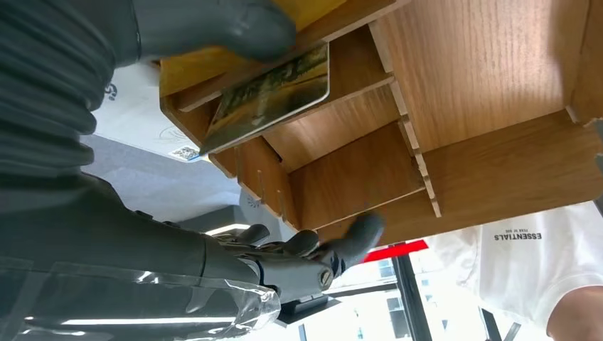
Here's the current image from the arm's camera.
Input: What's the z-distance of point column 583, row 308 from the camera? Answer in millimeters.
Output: 597
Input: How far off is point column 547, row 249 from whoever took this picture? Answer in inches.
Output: 25.0
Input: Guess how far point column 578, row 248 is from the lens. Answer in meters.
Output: 0.613
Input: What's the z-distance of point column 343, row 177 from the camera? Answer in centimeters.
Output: 23.0
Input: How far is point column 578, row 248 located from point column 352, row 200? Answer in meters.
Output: 0.668
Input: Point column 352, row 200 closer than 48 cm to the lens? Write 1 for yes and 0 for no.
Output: 1
